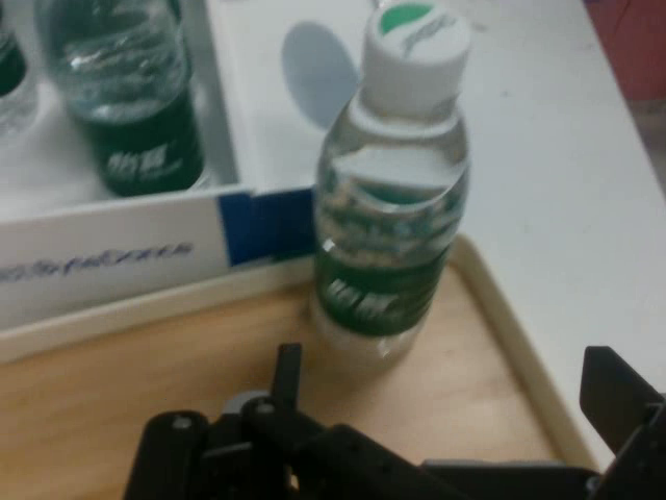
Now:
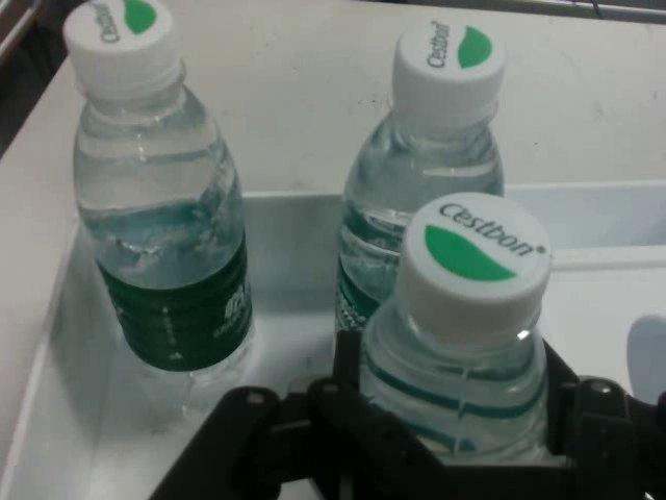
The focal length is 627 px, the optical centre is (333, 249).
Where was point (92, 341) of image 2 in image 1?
out of view
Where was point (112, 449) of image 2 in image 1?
out of view
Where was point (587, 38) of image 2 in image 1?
out of view
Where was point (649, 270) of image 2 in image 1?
out of view
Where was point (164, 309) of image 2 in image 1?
out of view
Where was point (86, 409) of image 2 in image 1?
out of view
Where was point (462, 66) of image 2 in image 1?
out of view
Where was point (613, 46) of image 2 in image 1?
out of view
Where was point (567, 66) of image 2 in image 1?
out of view
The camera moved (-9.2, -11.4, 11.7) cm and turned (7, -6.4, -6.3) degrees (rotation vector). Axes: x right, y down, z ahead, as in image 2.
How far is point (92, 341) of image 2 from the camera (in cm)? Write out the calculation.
Match in image 1: out of view, so can't triangulate
Estimated depth ≈ 29.5 cm
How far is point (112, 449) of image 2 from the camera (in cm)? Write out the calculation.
Match in image 1: out of view, so can't triangulate
Estimated depth ≈ 29.8 cm
